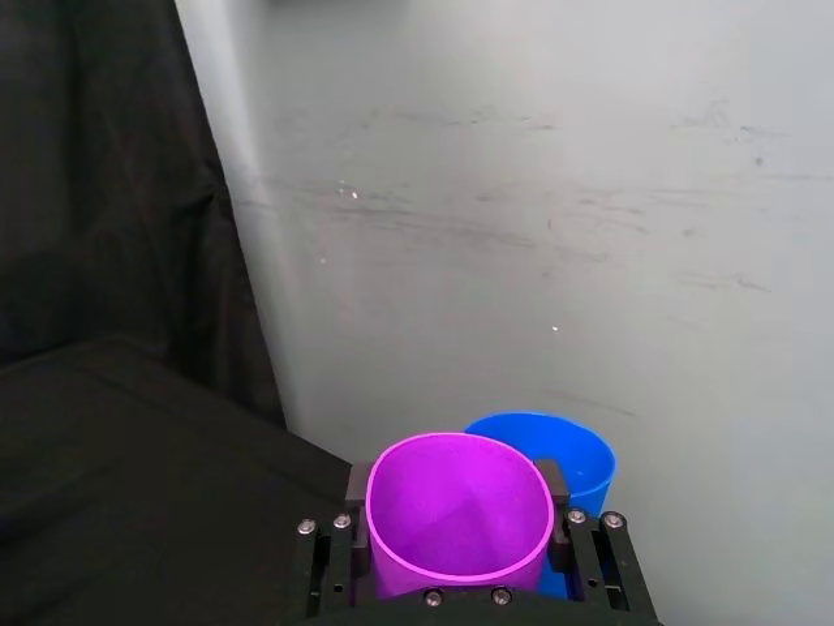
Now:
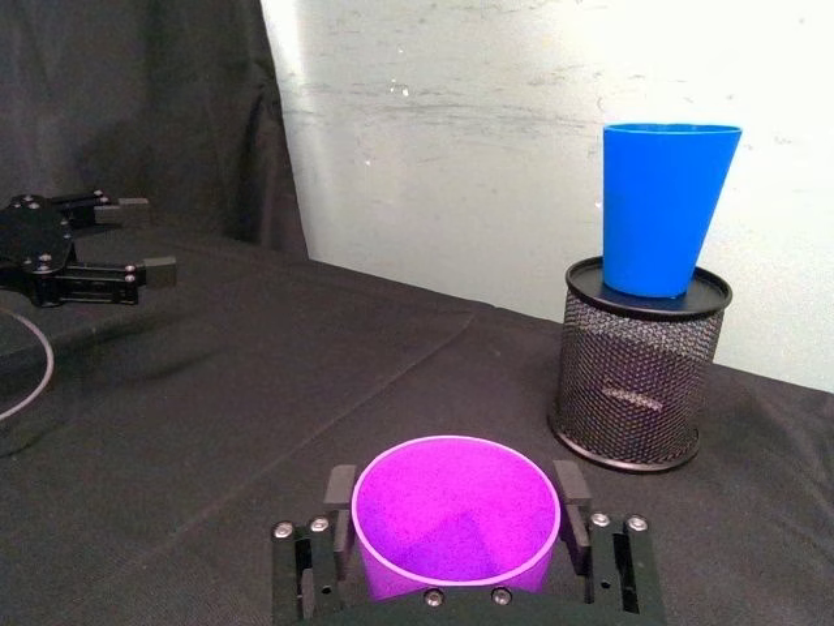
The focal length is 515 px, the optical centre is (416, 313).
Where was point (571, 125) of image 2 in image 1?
[522, 244]
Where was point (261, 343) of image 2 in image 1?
[133, 577]
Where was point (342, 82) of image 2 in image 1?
[292, 179]
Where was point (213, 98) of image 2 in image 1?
[152, 208]
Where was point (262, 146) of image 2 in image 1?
[211, 247]
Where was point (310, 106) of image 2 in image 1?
[264, 198]
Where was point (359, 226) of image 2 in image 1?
[319, 322]
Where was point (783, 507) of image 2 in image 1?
out of view
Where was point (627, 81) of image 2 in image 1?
[579, 204]
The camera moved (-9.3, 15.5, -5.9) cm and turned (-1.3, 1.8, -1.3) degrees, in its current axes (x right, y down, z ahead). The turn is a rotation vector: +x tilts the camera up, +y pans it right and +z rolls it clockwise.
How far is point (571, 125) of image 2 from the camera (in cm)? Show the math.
In image 1: (522, 244)
Lens distortion: small
Corrected for the turn = (522, 244) rotated by (1.3, -1.8, 1.3) degrees = (507, 235)
Disparity in y = 235 − 125 = 110 px
Pixels from centre = 235 − 313 = -78 px
Depth = (focal length × move down − pixels from centre × move ahead) ÷ disparity = (515 × 15.5 − (-78) × (-5.9)) ÷ 110 = (7982.5 − 460.2) ÷ 110 = 7522.3 ÷ 110 = 68.4 cm
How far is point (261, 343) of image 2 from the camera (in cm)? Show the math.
In image 1: (133, 577)
Lens distortion: small
Corrected for the turn = (133, 577) rotated by (1.3, -1.8, 1.3) degrees = (109, 560)
Disparity in y = 560 − 343 = 217 px
Pixels from centre = 560 − 313 = 247 px
Depth = (focal length × move down − pixels from centre × move ahead) ÷ disparity = (515 × 15.5 − 247 × (-5.9)) ÷ 217 = (7982.5 − (-1457.3)) ÷ 217 = 9439.8 ÷ 217 = 43.5 cm
